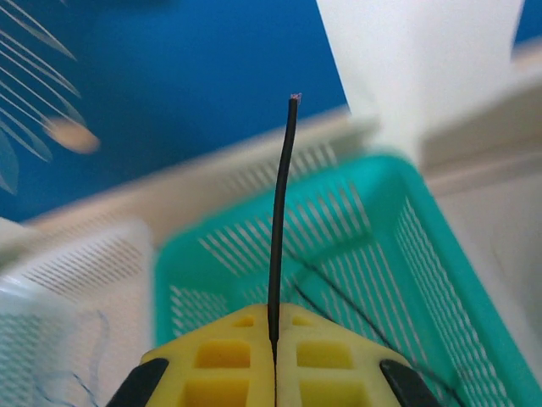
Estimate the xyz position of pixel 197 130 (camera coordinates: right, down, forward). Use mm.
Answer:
(-64, -65, 296)

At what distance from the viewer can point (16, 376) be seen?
1.339 ft

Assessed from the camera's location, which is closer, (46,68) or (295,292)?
(46,68)

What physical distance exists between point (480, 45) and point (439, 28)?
4.1cm

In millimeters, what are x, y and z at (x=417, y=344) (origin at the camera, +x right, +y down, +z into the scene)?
(135, 129, 302)

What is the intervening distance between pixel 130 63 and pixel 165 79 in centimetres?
2.5

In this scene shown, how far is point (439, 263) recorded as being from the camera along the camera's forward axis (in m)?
0.249

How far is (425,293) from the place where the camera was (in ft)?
0.979

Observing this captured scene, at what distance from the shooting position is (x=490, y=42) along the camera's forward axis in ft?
0.793

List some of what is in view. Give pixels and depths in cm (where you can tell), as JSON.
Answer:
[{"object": "black cable", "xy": [279, 220]}, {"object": "green basket", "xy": [428, 228], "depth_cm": 25.1}]

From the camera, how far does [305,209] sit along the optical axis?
0.326 metres

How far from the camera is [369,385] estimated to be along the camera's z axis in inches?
2.25

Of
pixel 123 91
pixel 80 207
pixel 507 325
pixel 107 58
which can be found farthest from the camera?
pixel 80 207

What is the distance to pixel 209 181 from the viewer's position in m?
0.368

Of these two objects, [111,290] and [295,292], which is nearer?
[295,292]

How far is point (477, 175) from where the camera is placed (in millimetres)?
364

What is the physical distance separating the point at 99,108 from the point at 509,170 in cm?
40.6

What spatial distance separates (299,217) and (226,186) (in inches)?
3.74
